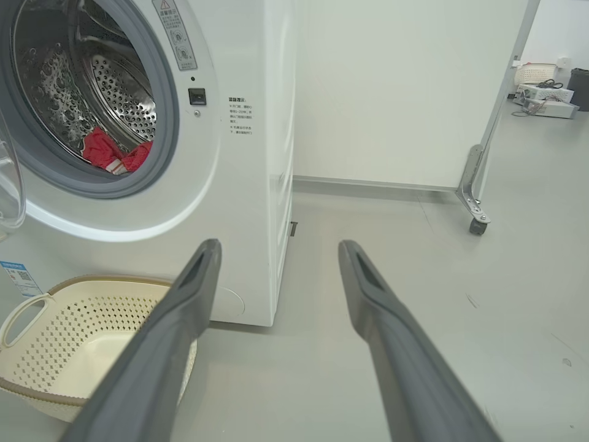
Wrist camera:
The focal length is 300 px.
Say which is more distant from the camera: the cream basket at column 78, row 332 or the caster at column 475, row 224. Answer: the caster
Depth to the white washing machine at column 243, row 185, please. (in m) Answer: 0.403 metres
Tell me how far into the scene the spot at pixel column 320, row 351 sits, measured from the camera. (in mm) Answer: 565 millimetres
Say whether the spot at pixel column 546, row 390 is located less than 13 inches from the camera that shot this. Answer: nope
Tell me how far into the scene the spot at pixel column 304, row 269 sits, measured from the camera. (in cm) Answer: 75.1 centimetres
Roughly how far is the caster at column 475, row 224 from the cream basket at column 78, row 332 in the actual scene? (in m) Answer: 1.014 metres
